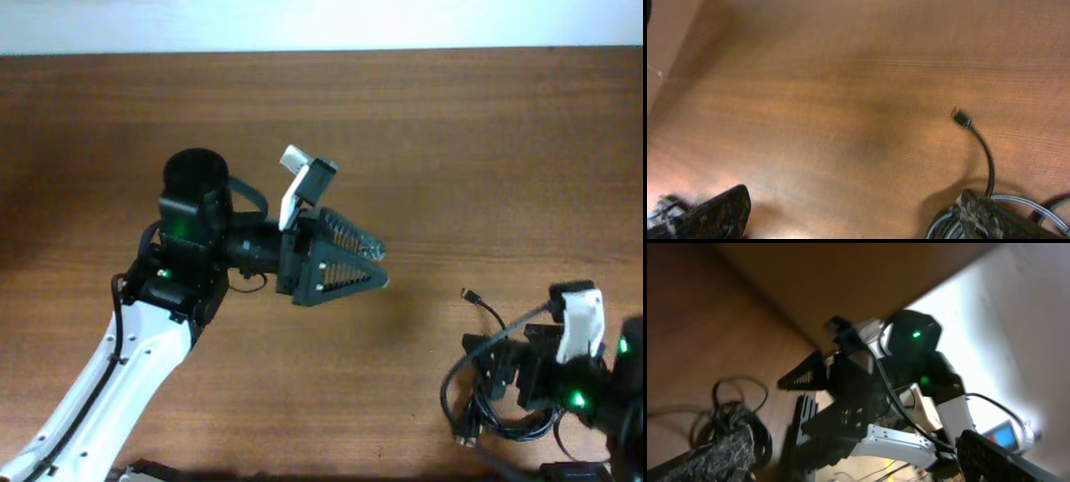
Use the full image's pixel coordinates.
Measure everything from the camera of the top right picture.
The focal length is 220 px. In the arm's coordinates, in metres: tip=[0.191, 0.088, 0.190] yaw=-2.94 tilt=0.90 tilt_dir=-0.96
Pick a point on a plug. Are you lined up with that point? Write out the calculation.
Plug: at (962, 118)
Going straight down, the gripper lands at: (930, 201)
Error right in the picture ≈ 0.051 m
Error up in the picture ≈ 0.099 m
Picture right, in the arm's axes = (cos(yaw), sin(yaw)) = (cos(-2.94), sin(-2.94)) = (-0.980, -0.200)
Picture up, in the arm's axes = (-sin(yaw), cos(yaw)) = (0.200, -0.980)
Move = error right × picture right + error up × picture up = 0.051 × (-0.980, -0.200) + 0.099 × (0.200, -0.980) = (-0.030, -0.107) m
Target = tip + move = (0.191, 0.088) + (-0.030, -0.107) = (0.161, -0.019) m
Distance to move = √((-0.030)² + (-0.107)²) = 0.111 m
Lined up (within 0.02 m)? 0.111 ≥ 0.02, so no
